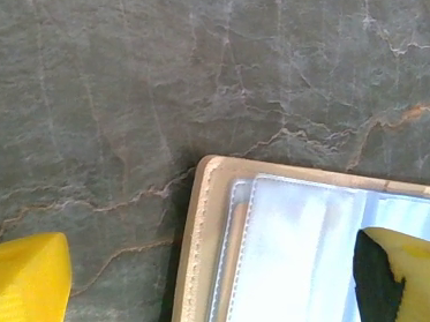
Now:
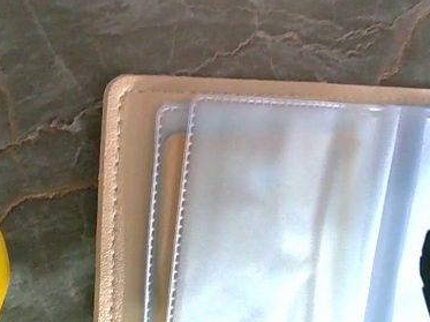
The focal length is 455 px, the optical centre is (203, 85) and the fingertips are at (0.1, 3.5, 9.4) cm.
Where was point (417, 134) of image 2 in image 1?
[374, 211]
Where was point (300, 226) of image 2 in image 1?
[305, 277]
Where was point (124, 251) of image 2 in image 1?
[196, 296]
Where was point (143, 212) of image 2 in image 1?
[212, 265]
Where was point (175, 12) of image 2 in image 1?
[238, 109]
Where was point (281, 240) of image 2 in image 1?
[295, 289]
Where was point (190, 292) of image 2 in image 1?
out of view
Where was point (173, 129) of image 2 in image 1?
[240, 199]
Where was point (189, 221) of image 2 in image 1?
[243, 272]
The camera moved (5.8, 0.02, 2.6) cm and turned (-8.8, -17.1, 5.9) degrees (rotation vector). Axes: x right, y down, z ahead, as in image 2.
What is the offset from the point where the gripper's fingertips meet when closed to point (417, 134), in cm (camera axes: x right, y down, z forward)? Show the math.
Match in image 1: (374, 211)
Lens distortion: small
Corrected for the turn = (374, 211) rotated by (8.8, 17.1, -5.9) degrees = (557, 125)
Disparity in x = 557 - 417 = 140 px
Pixels from centre = 557 - 203 = 354 px
Depth = (focal length · move right - pixels from centre · move ahead) / disparity = (455 · 5.8 - 354 · 2.6) / 140 = (2639 - 920.4) / 140 = 1718.6 / 140 = 12.3 cm
Right of the camera = (x - centre x) · depth / focal length = (417 - 203) · 12.3 / 455 = 5.8 cm
Down from the camera = (y - centre y) · depth / focal length = (134 - 85) · 12.3 / 455 = 1.3 cm
From the fingertips = (right, down, depth) - fingertips = (5.8, 1.3, 12.3) - (0.1, 3.5, 9.4) = (5.7, -2.2, 2.9) cm
Between the fingers? no
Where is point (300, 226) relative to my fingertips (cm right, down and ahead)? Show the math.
Match in image 1: (305, 277)
Lens distortion: small
Corrected for the turn = (305, 277) rotated by (8.8, 17.1, -5.9) degrees = (471, 198)
Disparity in x = 471 - 300 = 171 px
Pixels from centre = 471 - 203 = 268 px
Depth = (focal length · move right - pixels from centre · move ahead) / disparity = (455 · 5.8 - 268 · 2.6) / 171 = (2639 - 696.8) / 171 = 1942.2 / 171 = 11.4 cm
Right of the camera = (x - centre x) · depth / focal length = (300 - 203) · 11.4 / 455 = 2.4 cm
Down from the camera = (y - centre y) · depth / focal length = (226 - 85) · 11.4 / 455 = 3.5 cm
From the fingertips = (right, down, depth) - fingertips = (2.4, 3.5, 11.4) - (0.1, 3.5, 9.4) = (2.3, 0.0, 2.0) cm
Between the fingers? no
